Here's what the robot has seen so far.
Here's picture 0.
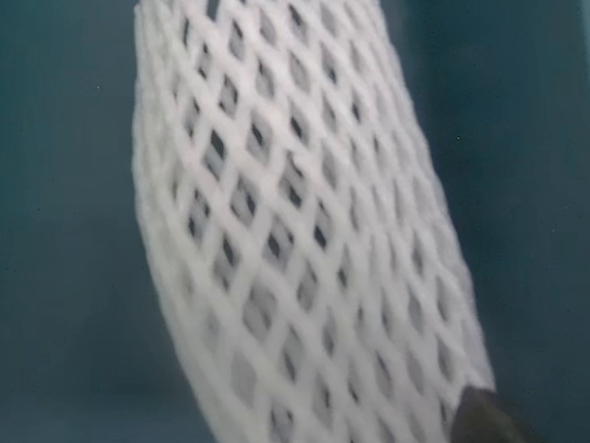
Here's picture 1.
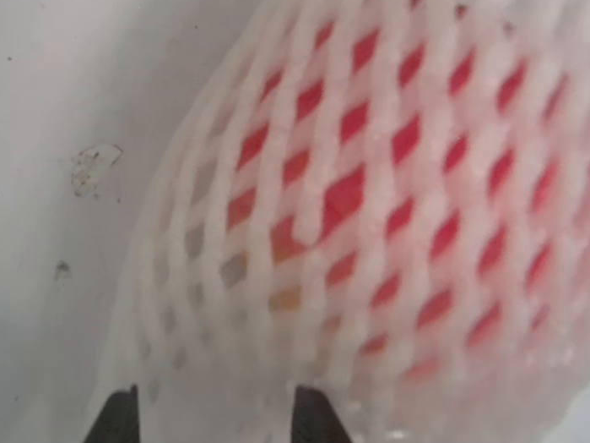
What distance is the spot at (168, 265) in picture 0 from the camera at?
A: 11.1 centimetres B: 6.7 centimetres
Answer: A: 11.1 centimetres
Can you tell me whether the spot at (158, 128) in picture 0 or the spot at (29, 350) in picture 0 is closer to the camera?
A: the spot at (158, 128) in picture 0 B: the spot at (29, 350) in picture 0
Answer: A: the spot at (158, 128) in picture 0
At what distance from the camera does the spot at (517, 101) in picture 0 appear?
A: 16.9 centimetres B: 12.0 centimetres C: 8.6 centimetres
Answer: B: 12.0 centimetres
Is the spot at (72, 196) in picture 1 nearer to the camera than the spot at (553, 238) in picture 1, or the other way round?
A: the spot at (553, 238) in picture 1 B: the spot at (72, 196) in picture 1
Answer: A: the spot at (553, 238) in picture 1
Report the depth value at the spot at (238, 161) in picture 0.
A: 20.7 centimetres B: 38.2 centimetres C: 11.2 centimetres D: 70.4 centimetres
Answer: C: 11.2 centimetres
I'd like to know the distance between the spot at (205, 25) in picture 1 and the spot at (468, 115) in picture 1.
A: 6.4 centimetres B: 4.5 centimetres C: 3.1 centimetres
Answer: A: 6.4 centimetres
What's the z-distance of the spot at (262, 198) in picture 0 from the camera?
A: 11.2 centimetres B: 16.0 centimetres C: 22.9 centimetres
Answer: A: 11.2 centimetres
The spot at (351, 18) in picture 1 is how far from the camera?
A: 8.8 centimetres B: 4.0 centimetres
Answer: A: 8.8 centimetres
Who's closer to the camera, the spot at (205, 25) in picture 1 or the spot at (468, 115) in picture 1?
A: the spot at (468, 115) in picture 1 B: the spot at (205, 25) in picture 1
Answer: A: the spot at (468, 115) in picture 1
